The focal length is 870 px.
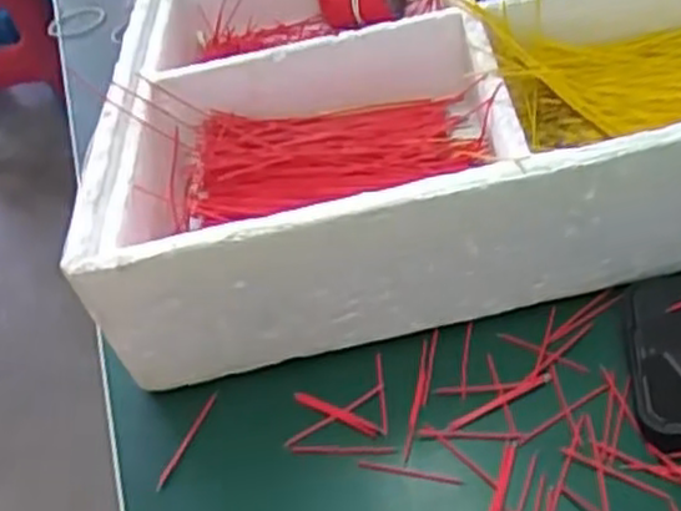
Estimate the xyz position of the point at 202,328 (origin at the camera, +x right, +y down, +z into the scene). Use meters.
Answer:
(-0.057, 0.031, 0.384)

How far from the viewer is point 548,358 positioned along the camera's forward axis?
36.3 cm

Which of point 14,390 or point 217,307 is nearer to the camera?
point 217,307

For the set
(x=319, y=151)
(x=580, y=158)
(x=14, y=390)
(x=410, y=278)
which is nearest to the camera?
(x=580, y=158)

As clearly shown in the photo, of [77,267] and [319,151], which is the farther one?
[319,151]

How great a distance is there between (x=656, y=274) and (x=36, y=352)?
1609 millimetres

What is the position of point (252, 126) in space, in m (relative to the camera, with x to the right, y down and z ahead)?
(-0.046, -0.070, 0.477)

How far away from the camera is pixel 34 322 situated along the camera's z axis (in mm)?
1847

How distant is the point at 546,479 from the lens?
0.323m

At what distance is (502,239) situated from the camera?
0.356 metres

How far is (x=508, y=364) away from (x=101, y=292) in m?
0.169

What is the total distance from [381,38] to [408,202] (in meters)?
0.156

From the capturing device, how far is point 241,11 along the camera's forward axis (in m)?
0.618

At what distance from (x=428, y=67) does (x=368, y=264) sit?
5.94 inches

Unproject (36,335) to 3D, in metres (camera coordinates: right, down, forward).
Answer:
(-0.588, 0.155, 1.825)

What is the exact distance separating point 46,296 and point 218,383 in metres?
1.548

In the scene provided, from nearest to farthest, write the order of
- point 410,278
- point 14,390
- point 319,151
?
point 410,278 → point 319,151 → point 14,390

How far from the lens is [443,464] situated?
1.126ft

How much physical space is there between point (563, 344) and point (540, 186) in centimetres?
7.4

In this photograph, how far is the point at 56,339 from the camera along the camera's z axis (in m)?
1.813

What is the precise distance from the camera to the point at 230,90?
48.3 cm

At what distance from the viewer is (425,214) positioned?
13.59 inches

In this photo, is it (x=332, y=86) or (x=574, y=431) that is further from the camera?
(x=332, y=86)
